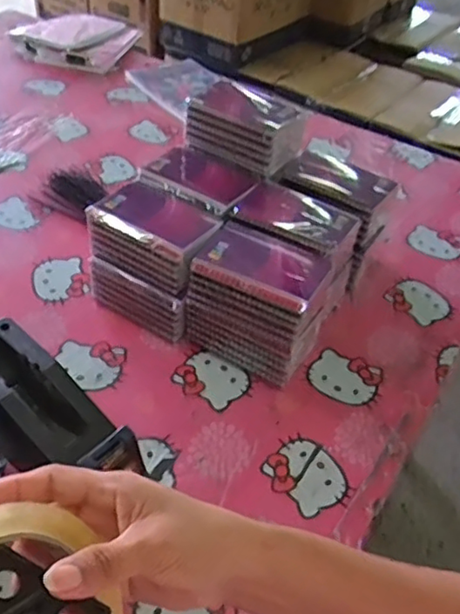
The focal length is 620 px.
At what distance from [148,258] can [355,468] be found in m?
0.312

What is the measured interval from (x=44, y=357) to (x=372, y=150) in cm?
73.7

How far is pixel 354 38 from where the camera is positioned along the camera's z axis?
2.351 meters

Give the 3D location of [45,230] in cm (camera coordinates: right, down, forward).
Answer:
(-25.5, -10.5, 85.4)

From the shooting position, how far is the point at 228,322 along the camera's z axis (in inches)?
26.44

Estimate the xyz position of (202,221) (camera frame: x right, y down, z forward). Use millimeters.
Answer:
(-32, -98, 719)

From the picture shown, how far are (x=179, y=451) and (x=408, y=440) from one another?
24.7 cm

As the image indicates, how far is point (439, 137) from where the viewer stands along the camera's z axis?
1854mm

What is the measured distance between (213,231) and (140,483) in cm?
42.6

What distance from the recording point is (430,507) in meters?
1.525

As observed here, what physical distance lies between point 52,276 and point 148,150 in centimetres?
34.5

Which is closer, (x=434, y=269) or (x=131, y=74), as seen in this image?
(x=434, y=269)

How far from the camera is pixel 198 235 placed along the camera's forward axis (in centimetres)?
70.3

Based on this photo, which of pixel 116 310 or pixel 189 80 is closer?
pixel 116 310

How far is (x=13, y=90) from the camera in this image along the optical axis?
116.1 centimetres

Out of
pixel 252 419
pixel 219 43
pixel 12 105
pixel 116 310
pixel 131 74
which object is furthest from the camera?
pixel 219 43

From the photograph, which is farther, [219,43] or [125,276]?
[219,43]

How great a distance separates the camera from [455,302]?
81.6 centimetres

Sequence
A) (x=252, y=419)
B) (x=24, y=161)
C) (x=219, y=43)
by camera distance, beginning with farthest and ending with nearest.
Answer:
(x=219, y=43), (x=24, y=161), (x=252, y=419)

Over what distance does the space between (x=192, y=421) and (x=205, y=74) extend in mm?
795

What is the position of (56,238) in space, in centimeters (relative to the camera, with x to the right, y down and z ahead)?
(-23.8, -9.3, 84.4)

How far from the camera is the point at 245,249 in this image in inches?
27.80

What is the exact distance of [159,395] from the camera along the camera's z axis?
658 millimetres
